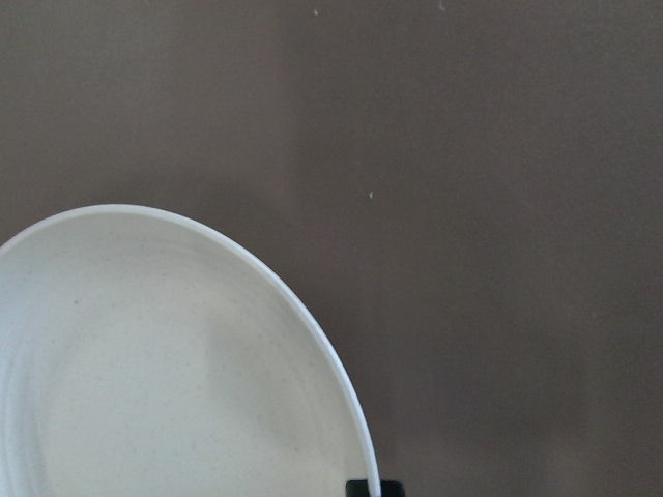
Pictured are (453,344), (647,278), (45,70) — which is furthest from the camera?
(45,70)

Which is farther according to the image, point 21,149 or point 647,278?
point 21,149

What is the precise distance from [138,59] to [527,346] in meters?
0.220

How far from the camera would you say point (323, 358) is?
17.2cm

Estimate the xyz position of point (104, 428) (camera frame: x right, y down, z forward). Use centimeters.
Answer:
(-10.0, 7.9, 20.9)

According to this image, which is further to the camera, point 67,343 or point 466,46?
point 67,343

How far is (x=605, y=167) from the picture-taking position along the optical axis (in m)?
0.158

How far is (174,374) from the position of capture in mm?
196

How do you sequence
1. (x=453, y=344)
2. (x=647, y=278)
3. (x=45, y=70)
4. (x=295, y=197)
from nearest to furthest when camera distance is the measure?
(x=647, y=278) → (x=453, y=344) → (x=295, y=197) → (x=45, y=70)

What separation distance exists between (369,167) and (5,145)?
8.83 inches

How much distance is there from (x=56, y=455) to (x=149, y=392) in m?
0.062

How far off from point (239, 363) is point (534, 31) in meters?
0.162

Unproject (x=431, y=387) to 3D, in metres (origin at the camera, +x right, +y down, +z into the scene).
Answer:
(0.037, 0.053, 0.179)

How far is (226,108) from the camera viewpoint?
0.217 meters

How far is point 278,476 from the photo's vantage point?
18.1 centimetres

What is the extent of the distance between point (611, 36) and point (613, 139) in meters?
0.034

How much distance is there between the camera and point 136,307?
0.199 meters

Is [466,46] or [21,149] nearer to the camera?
[466,46]

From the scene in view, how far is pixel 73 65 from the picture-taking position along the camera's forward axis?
0.256m

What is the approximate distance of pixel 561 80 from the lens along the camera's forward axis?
0.164 m

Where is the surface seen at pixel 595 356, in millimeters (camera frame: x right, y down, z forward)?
(87, 36, 158)

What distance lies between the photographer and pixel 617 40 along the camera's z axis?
157mm

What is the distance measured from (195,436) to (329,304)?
7.6 centimetres
